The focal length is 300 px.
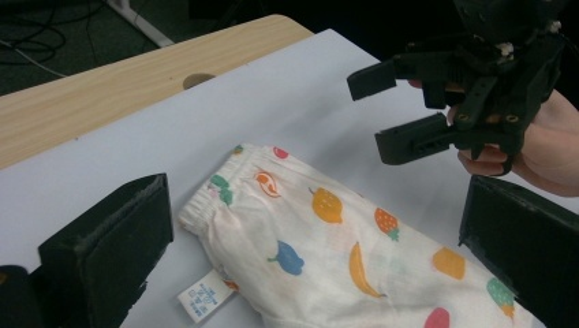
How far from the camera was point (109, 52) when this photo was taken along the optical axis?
4.126 ft

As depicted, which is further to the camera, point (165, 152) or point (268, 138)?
point (268, 138)

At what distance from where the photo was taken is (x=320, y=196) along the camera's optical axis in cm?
25.3

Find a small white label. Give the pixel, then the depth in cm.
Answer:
[205,299], 18.9 cm

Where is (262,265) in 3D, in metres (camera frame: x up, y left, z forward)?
(-0.063, 0.017, 0.185)

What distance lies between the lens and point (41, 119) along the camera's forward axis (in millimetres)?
266

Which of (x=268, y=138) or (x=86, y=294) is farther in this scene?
(x=268, y=138)

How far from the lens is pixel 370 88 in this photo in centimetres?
26.3

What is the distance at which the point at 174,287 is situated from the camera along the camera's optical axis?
19.2 cm

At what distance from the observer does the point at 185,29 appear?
143.1 centimetres

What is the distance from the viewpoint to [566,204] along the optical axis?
1.174 ft

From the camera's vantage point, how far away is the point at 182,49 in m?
0.384

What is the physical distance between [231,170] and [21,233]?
138 mm

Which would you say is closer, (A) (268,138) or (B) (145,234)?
(B) (145,234)

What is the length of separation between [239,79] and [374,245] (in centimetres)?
22.9

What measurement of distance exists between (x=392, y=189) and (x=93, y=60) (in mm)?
1360

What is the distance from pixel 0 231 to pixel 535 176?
15.08 inches

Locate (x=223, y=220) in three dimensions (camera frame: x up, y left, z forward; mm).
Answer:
(-37, 44, 196)
